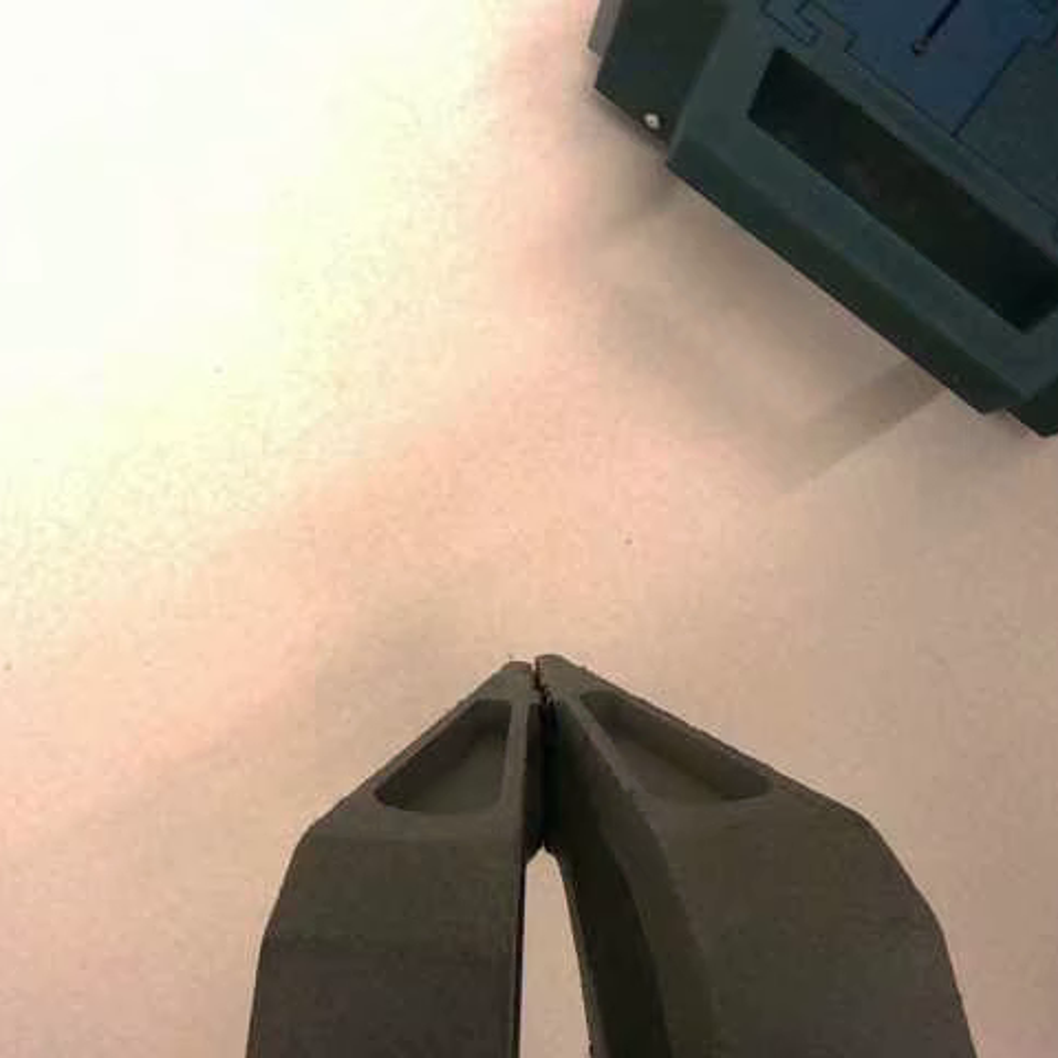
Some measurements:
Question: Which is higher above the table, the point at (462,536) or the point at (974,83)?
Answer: point at (974,83)

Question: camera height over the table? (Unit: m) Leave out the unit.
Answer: 0.319

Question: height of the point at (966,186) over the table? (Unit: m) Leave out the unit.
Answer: 0.085

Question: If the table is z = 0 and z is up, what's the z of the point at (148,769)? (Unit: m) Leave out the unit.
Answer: 0.000

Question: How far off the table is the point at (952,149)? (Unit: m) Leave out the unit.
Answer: 0.085

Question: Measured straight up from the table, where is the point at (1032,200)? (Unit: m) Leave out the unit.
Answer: 0.085

